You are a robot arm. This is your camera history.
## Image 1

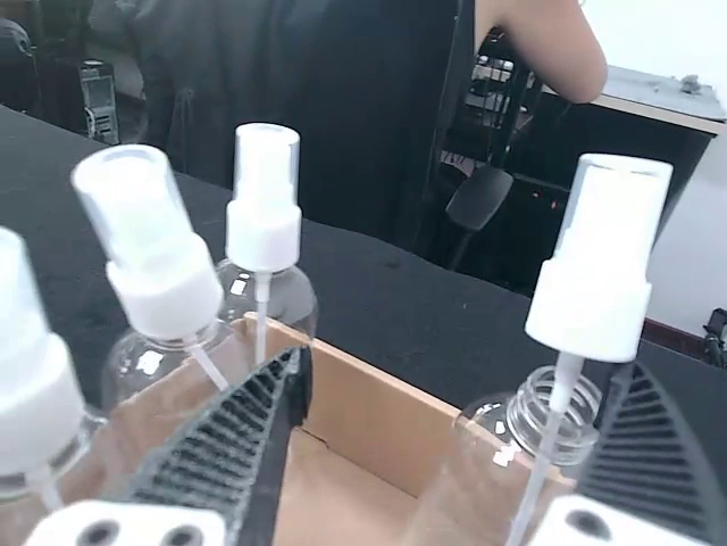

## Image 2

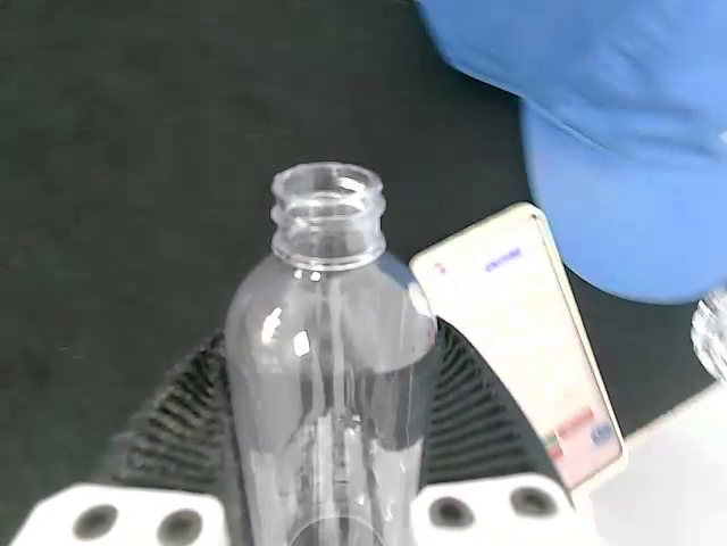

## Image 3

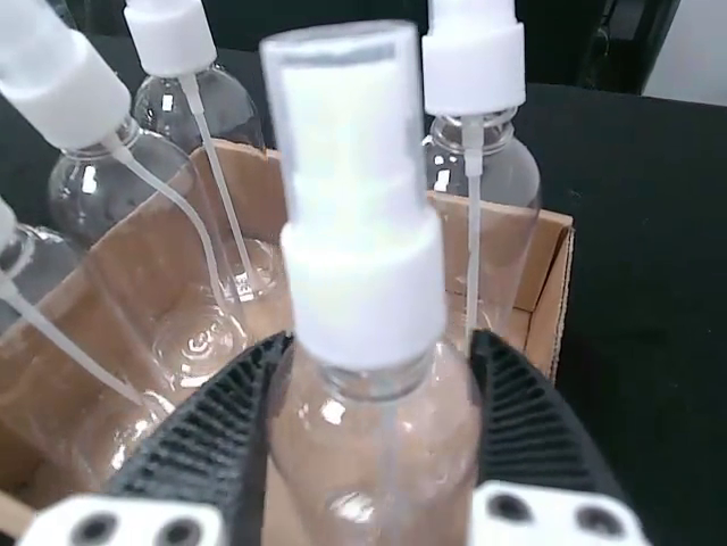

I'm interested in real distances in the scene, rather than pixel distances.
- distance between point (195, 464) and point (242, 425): 1.1 cm
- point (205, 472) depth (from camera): 8.6 cm
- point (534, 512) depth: 7.5 cm
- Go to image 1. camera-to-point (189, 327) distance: 12.6 cm
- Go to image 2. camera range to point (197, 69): 21.9 cm
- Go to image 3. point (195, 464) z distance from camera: 8.7 cm
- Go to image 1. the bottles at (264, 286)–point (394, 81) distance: 36.8 cm
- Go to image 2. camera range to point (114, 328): 21.8 cm
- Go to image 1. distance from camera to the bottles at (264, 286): 16.6 cm
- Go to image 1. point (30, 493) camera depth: 9.9 cm
